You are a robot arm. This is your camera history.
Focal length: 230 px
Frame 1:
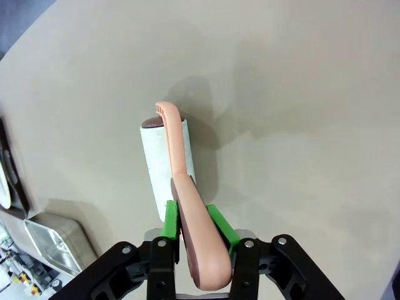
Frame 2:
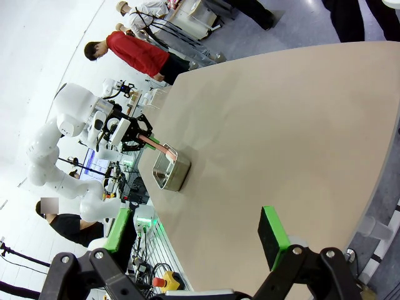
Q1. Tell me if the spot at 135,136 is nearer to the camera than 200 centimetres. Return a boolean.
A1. true

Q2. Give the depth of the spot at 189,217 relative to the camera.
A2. 59.8 centimetres

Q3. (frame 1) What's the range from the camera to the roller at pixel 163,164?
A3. 19.4 centimetres

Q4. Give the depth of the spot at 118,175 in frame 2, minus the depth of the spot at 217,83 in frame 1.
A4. 221.8 centimetres

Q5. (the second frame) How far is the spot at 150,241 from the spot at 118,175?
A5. 147.1 centimetres

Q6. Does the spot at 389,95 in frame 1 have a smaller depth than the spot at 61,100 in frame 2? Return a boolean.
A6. true

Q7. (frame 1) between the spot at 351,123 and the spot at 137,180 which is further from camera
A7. the spot at 137,180

